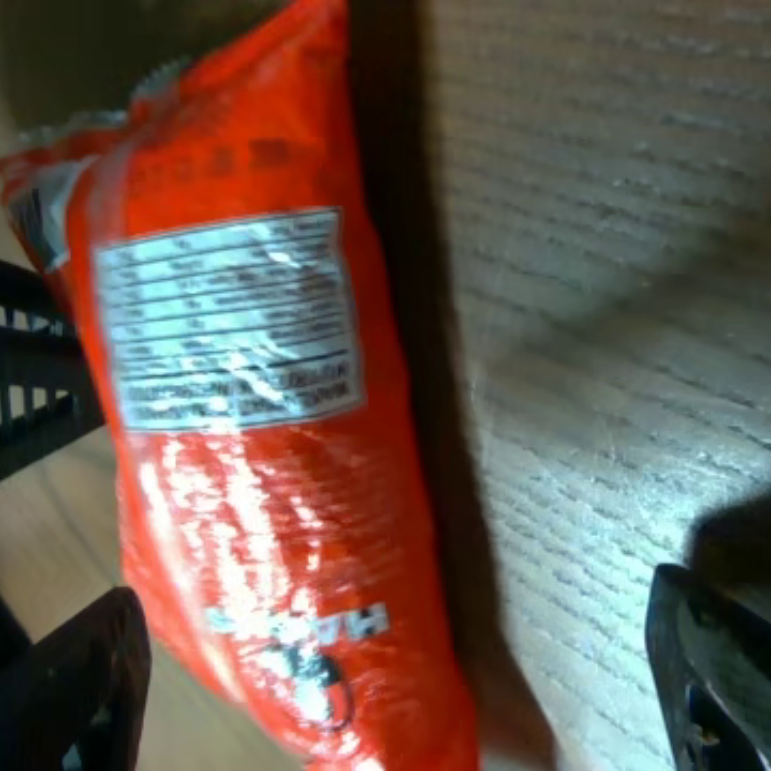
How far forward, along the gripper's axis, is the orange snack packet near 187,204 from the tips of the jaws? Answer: 3.3cm
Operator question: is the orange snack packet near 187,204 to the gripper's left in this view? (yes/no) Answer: Yes
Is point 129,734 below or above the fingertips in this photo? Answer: Below
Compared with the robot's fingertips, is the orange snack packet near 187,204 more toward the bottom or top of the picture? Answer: Top
